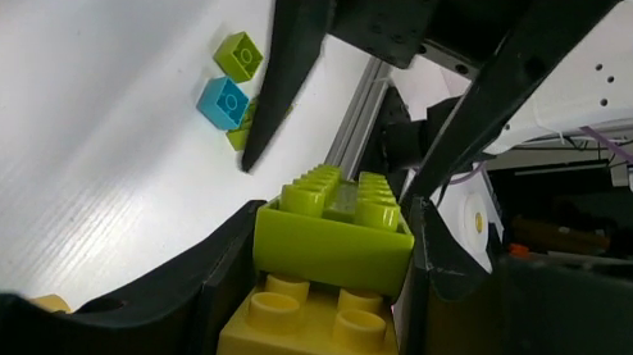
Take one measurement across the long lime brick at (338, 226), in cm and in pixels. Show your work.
True span ≈ 3.4 cm
Opposite edges: (259, 210), (412, 242)
Span in the image = √((412 − 259)² + (242 − 210)²) = 156 px
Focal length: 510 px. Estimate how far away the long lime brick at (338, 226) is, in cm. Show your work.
Distance = focal length × true span / span in the image = 510 × 3.4 / 156 = 11.1 cm
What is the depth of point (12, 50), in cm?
29.5
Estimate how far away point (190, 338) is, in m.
0.08
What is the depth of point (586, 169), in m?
3.64
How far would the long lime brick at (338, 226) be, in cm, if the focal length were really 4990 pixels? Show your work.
Distance = focal length × true span / span in the image = 4990 × 3.4 / 156 = 108.8 cm
